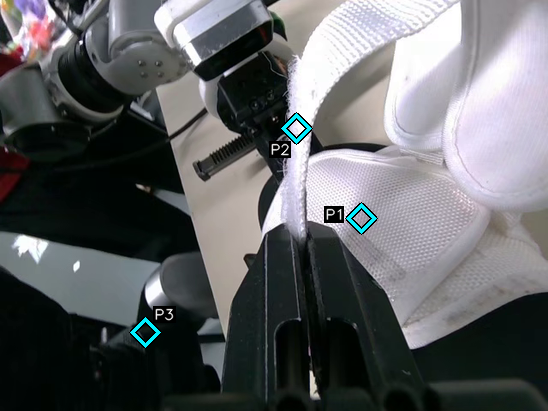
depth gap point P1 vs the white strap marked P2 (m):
0.043
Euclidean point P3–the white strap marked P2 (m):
0.391
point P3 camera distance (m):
0.397
